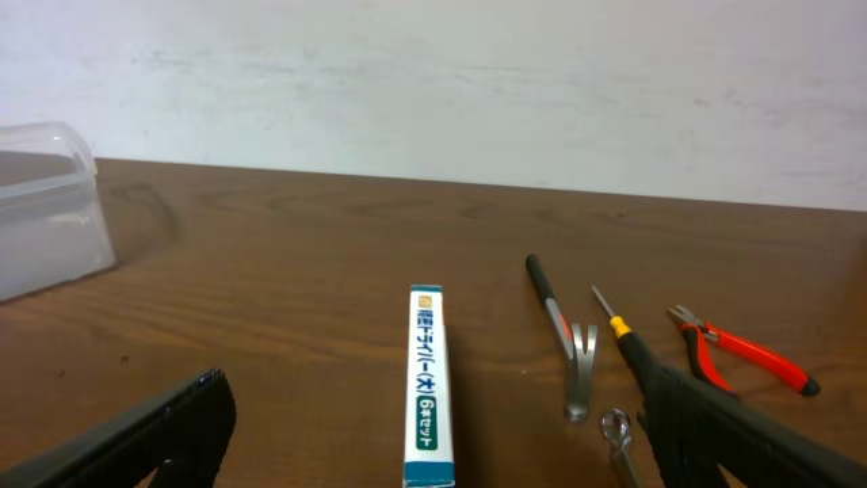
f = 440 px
Prompt: what's the side-to-side gap from the fingers to the container @ (56, 243)
Use inches. Leave out the unit. Use signs: + is right.
Response: -12.5

Prompt: Estimate the left/right move needed to align the gripper with the screwdriver @ (642, 363). Use inches. Leave out the unit. Positive means right.
Response: 6.0

Prompt: Should you shift left or right to be lined up with the wrench @ (615, 419)?
Response: right

Prompt: How far is it, along the gripper's heading, from the fingertips to the screwdriver @ (642, 363), in inches? Leave out the unit.
Response: 7.1

